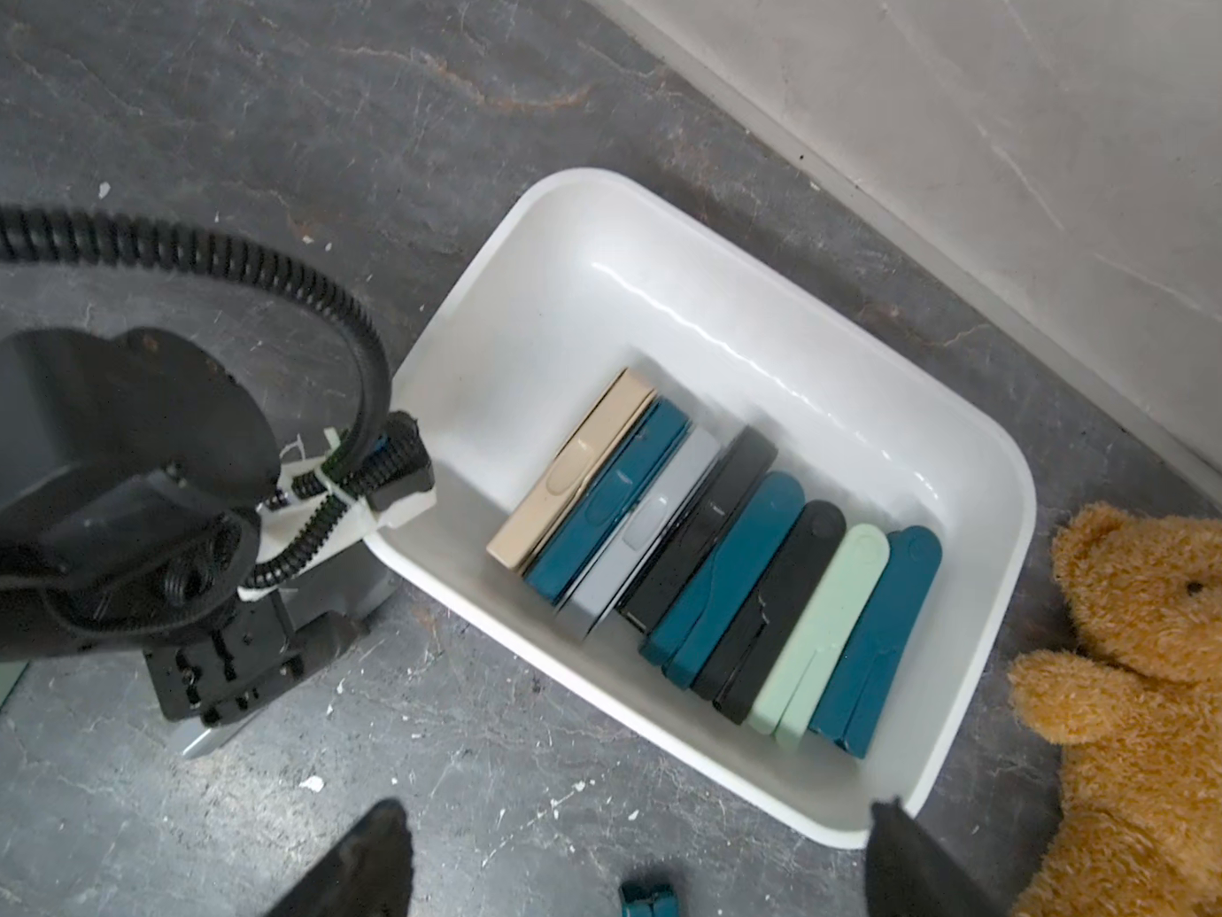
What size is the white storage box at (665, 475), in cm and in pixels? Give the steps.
Actual span ≈ 34.9 cm
Edge pixels: (430, 322), (977, 679)
Span in the image = √((977 − 430)² + (679 − 322)²) = 653 px
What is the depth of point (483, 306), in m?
0.349
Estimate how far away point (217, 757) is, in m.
0.336
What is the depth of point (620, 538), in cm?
34.9
